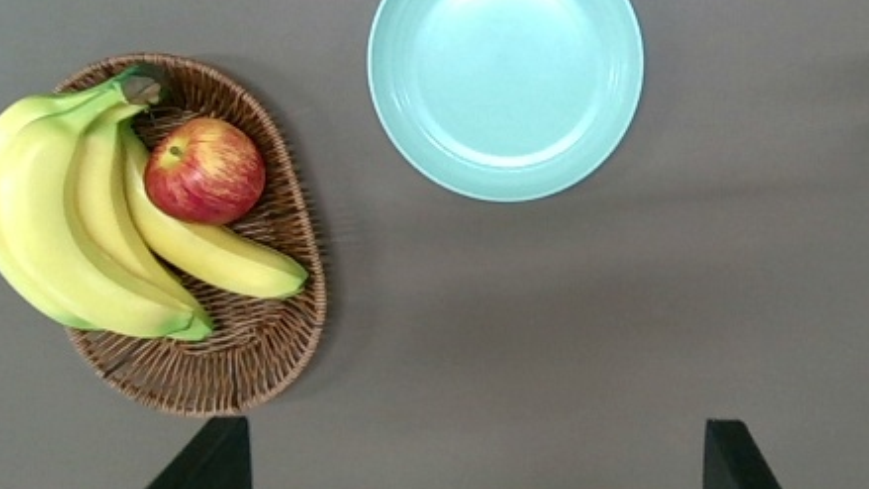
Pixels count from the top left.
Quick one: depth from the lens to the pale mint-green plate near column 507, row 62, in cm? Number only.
56.8
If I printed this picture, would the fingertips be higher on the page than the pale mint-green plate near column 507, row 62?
no
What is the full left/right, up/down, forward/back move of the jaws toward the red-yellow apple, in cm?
left by 21.1 / up by 1.1 / forward by 35.7
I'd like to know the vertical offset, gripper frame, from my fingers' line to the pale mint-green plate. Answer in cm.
up by 8.8
